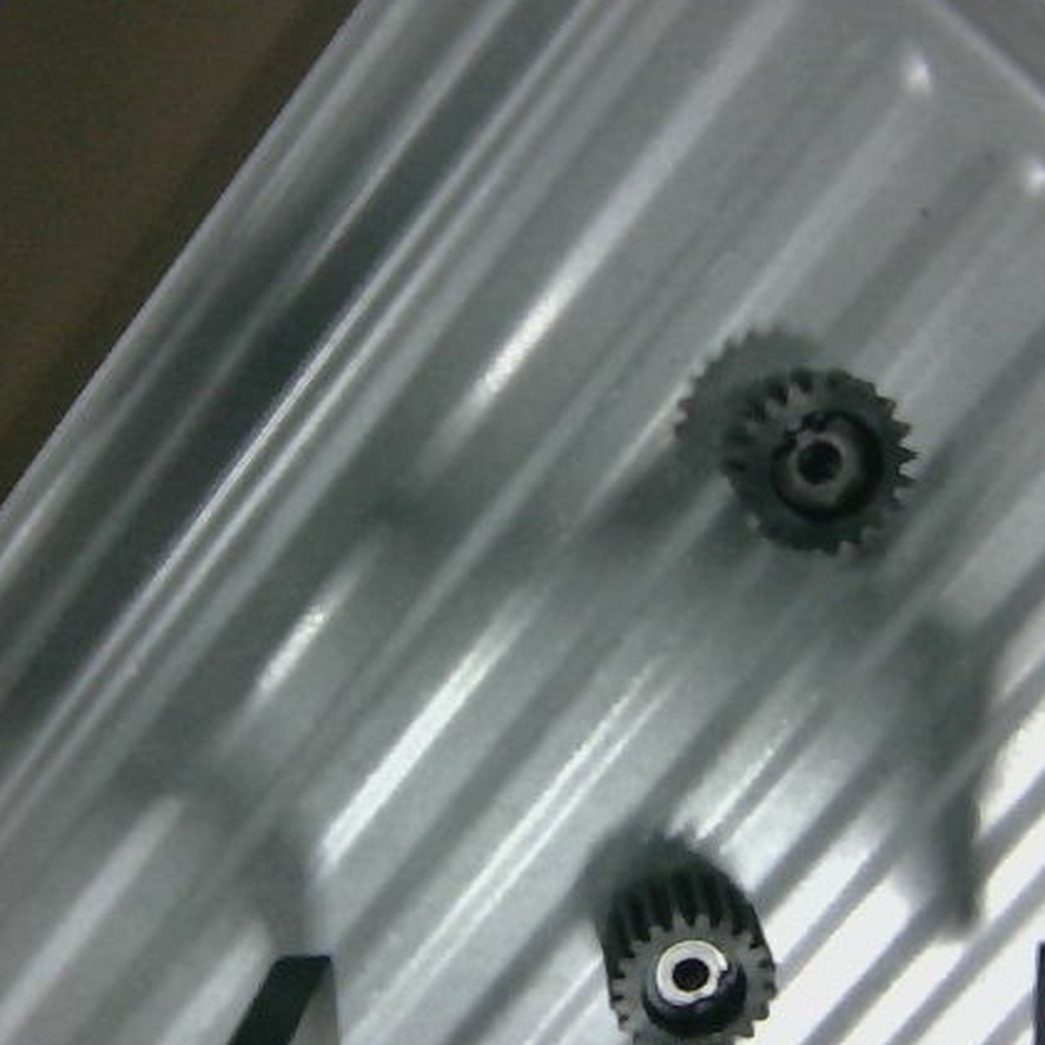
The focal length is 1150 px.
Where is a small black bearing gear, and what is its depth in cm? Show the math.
Position in the image: (691, 964)
Edge pixels: (612, 990), (763, 940)
Size in pixels = √((763 − 612)² + (990 − 940)²) = 159 px
True size ≈ 2.0 cm
Depth = focal length × true size / size in pixels = 1150 × 2.0 / 159 = 14.5 cm
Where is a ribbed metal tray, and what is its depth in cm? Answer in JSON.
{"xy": [358, 621], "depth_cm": 14.3}
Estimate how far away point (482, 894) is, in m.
0.15
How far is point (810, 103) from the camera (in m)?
0.13
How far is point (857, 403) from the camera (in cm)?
12.9
